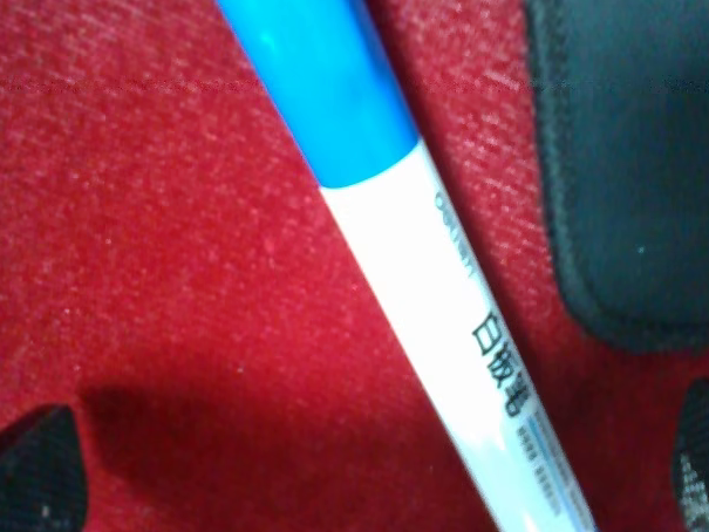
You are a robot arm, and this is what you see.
how far the point at (394, 175) from the point at (407, 390)
(in cm) A rough figure will do.
5cm
If I'm looking through this camera, how far away is the pen at (443, 334) (cm)? A rough figure will do.
10cm
Looking at this photo, what's the depth of the point at (394, 175) (cm)? A rough figure will do.
9cm
How far away from the viewer does the point at (407, 390) sit (cm)? A rough figure will do.
13cm
